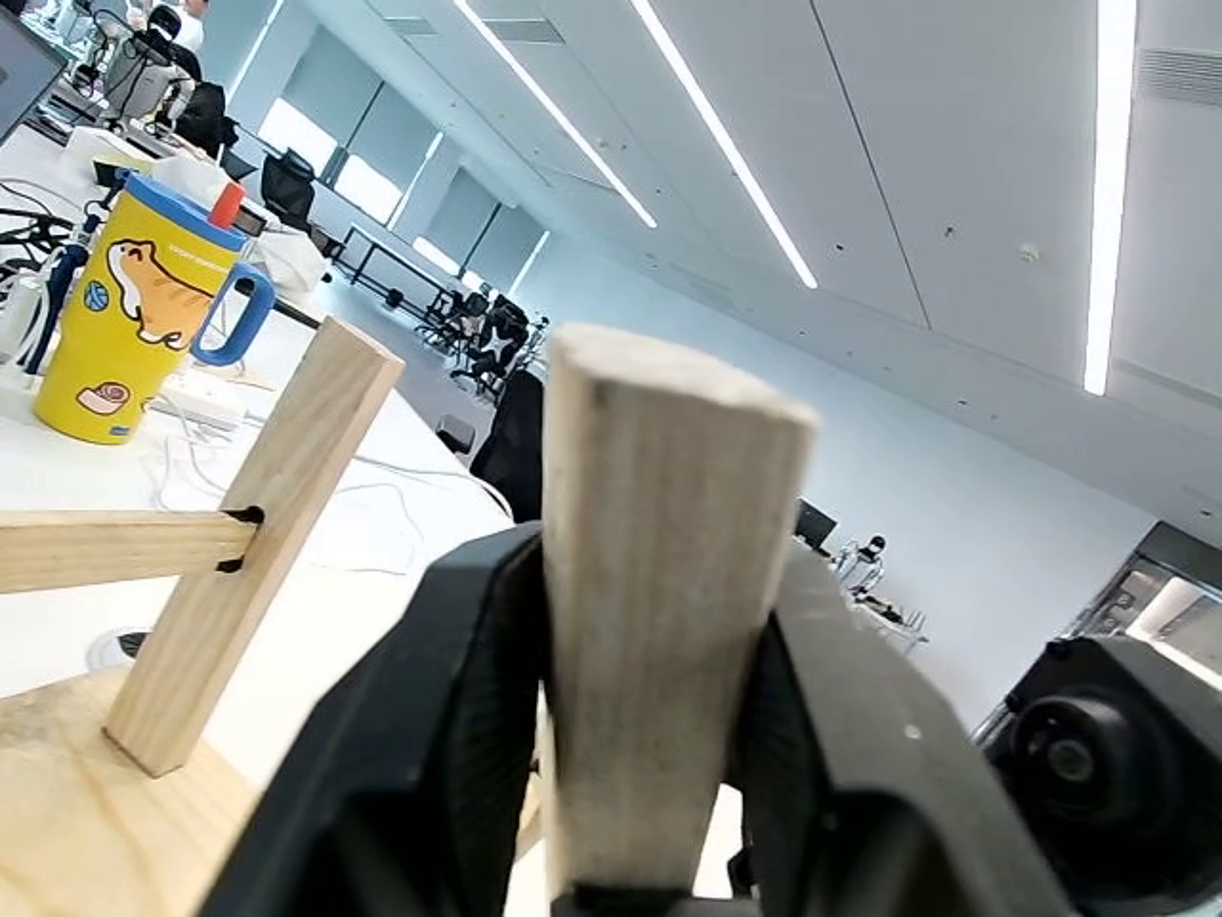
How far is the yellow mug at <163, 266> to the blue handle at <231, 352> in mm?
=> 116 millimeters.
How long does the yellow mug at <163, 266> measure from end to end in mm?
=> 205 millimeters.
For this image, determine the depth of the blue handle at <231, 352>. In mm, please.
=> 552 millimeters.
i need the depth for the yellow mug at <163, 266>
In mm, please.
=> 444 millimeters.
